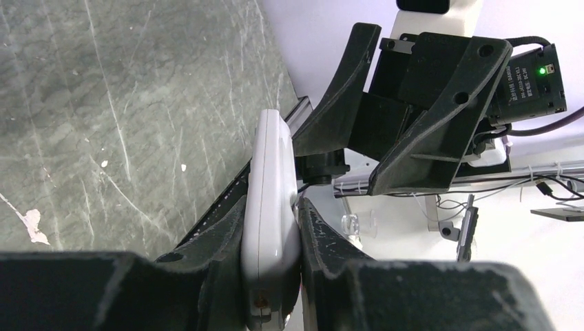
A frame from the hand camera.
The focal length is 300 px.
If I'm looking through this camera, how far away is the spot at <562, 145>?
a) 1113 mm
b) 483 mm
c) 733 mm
c
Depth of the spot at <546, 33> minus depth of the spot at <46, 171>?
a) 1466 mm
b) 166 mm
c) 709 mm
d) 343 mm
d
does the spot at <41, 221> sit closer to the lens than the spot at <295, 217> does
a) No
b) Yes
a
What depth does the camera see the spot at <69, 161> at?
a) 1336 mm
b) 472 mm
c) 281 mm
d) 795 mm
c
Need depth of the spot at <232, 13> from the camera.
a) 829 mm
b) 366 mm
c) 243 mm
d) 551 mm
d
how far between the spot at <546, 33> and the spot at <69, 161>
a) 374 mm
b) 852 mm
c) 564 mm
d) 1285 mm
b
